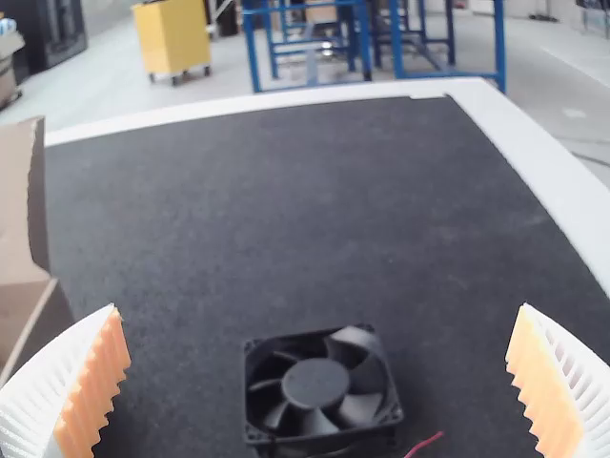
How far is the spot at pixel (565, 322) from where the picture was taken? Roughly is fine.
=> 37 cm
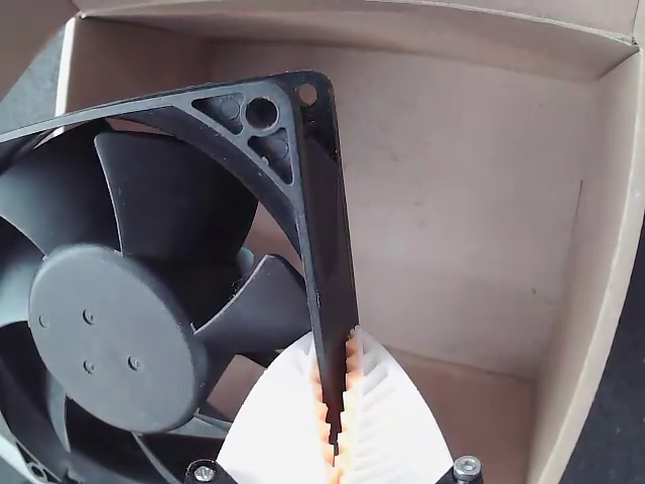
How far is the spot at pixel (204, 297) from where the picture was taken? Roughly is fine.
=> 14 cm
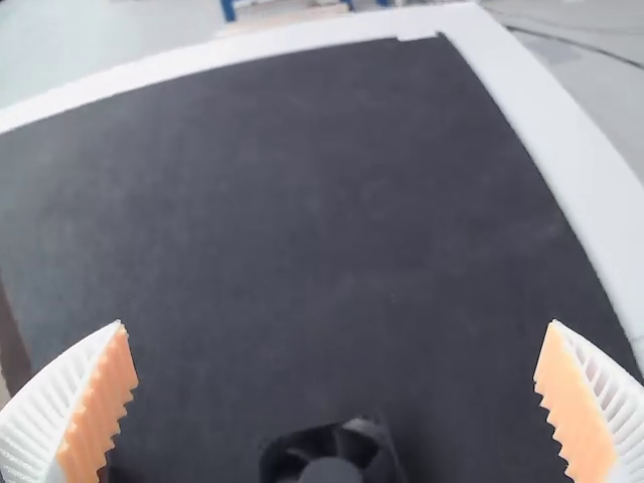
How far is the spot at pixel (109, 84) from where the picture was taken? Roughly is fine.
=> 91 cm
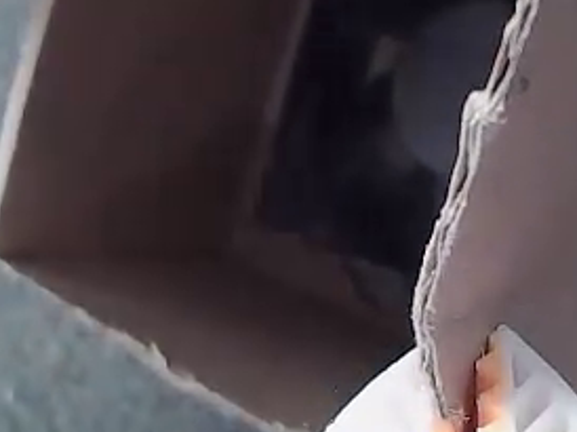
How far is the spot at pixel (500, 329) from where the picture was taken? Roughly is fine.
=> 14 cm
